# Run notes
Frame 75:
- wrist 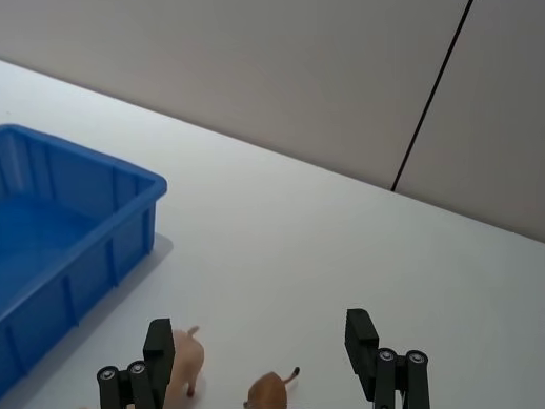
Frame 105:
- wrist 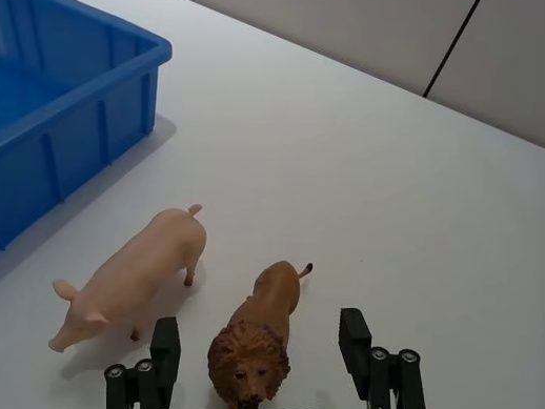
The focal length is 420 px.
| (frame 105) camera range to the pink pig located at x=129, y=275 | 184mm |
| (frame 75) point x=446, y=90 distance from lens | 483mm |
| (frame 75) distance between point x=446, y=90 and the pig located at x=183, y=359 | 413mm |
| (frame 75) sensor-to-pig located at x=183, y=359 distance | 238mm |
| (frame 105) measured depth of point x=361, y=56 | 509mm |
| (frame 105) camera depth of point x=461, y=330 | 267mm |
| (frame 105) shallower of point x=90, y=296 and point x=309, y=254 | point x=90, y=296 |
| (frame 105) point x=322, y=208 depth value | 321mm |
